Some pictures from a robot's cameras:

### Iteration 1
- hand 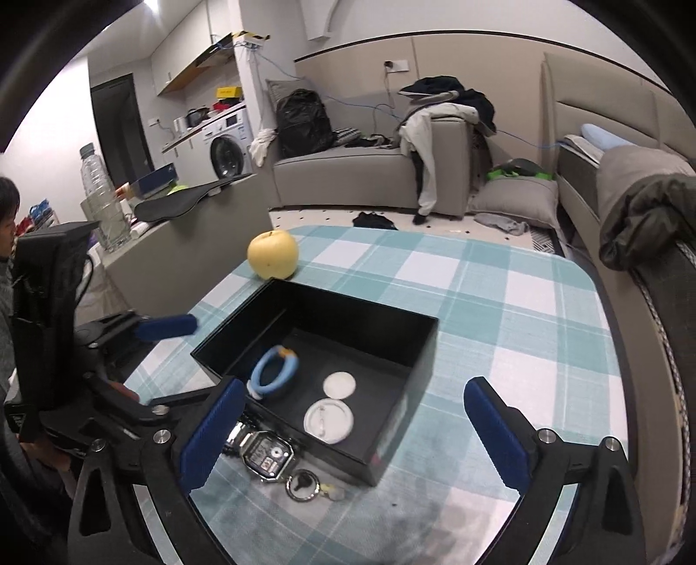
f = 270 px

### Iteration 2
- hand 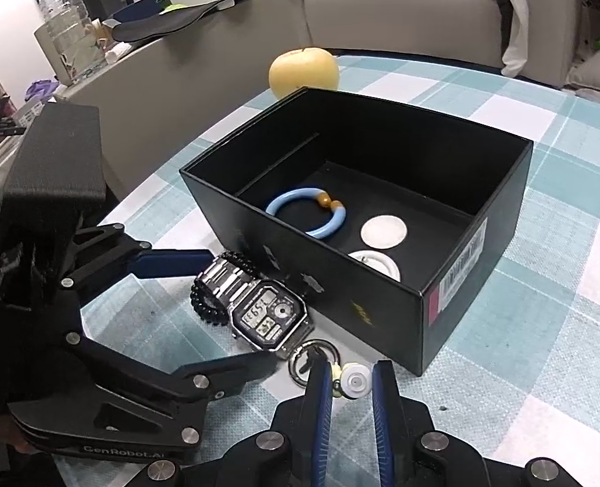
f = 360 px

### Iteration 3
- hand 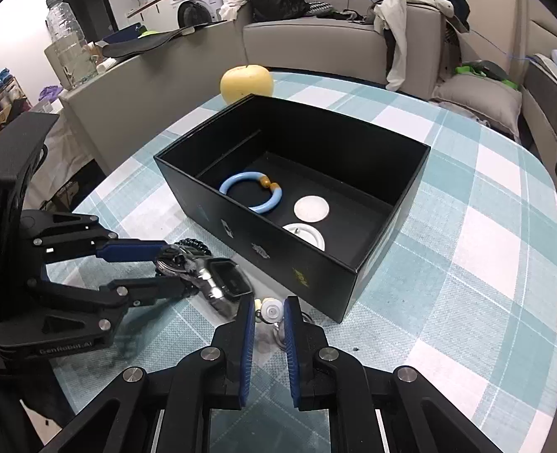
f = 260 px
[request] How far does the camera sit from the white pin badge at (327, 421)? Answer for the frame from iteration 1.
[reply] Looks like 8.2 in.
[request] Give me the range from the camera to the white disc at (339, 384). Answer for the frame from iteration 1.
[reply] I'd estimate 9.4 in.
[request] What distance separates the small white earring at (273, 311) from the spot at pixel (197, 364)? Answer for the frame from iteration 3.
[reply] Best guess: 2.6 in.
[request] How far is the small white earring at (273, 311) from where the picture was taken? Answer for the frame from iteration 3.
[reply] 5.1 in, roughly.
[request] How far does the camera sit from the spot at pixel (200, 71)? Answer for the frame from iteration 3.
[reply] 16.2 in or so.
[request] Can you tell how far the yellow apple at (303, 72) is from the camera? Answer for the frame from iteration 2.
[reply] That's 13.2 in.
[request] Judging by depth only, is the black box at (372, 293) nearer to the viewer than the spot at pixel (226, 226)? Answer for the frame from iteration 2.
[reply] Yes
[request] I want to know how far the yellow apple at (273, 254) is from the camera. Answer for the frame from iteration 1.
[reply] Close to 13.8 in.
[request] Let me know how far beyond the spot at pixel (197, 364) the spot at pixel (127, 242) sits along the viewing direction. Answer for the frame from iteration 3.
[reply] Roughly 4.1 in.
